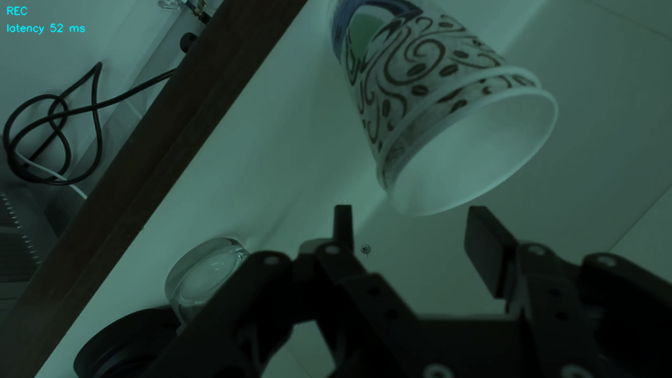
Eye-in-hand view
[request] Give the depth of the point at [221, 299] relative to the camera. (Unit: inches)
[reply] It's roughly 3.9 in from the lens.
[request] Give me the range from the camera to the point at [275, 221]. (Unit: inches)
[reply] I'd estimate 14.0 in.
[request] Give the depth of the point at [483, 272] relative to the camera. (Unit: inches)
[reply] That's 5.9 in.
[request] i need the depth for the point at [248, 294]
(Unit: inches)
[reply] 4.0 in.
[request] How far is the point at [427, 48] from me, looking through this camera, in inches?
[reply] Looks like 6.7 in.
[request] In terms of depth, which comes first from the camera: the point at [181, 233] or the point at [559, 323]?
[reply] Looks like the point at [559, 323].
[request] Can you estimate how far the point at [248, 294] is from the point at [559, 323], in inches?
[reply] I get 2.9 in.
